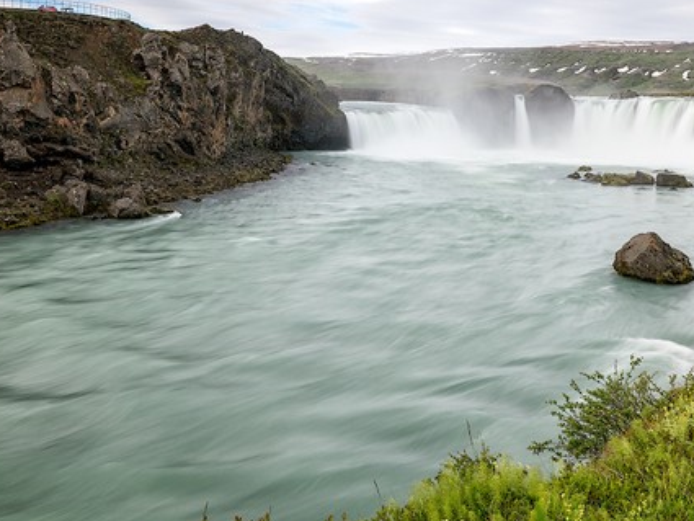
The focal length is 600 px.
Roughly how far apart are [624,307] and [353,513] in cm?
1087

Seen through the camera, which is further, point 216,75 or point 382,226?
point 216,75

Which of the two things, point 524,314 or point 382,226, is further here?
point 382,226

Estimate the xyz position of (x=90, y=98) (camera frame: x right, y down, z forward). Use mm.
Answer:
(-13887, -9140, 35542)

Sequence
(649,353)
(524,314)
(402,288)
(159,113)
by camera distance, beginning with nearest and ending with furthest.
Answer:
1. (649,353)
2. (524,314)
3. (402,288)
4. (159,113)

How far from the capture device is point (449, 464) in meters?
7.95

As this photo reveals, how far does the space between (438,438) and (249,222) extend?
2155 cm

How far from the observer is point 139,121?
38.2 metres

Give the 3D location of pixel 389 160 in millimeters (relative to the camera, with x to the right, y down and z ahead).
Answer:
(4304, -9754, 58067)

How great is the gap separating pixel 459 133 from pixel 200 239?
5120 cm

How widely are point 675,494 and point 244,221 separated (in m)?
26.7

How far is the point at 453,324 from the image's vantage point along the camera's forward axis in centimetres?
1646

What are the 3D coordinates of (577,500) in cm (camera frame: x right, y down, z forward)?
(234, 240, 610)

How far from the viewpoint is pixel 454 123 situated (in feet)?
237

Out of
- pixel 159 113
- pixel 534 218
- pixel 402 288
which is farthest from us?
pixel 159 113

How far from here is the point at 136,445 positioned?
11.5 m

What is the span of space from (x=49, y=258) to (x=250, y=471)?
17.0 meters

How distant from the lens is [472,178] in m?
46.1

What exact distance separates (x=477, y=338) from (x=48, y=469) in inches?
360

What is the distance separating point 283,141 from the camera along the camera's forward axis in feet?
198

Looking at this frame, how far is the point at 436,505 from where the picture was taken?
6585 millimetres

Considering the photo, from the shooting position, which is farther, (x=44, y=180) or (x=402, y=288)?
(x=44, y=180)

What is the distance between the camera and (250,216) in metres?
32.2
